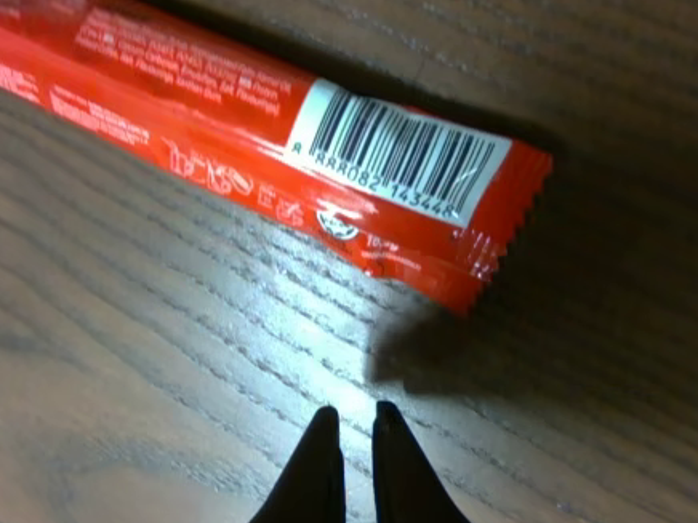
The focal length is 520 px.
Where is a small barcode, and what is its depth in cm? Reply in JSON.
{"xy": [421, 160], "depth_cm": 8.1}
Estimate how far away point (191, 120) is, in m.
0.088
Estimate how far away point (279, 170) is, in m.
0.087
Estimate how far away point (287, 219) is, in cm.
9.4
